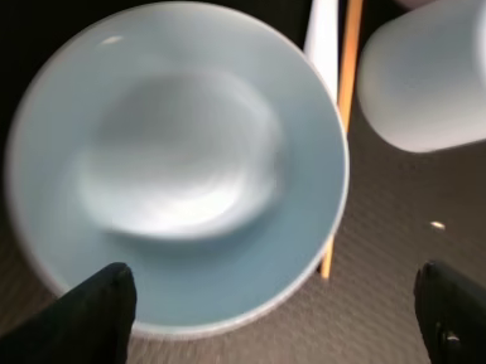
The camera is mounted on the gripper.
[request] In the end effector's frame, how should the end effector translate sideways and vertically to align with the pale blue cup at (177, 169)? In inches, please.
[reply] It's 1.8 in left and 1.0 in down in the gripper's frame.
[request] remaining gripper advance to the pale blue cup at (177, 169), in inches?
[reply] 3.7 in in the pointing direction.
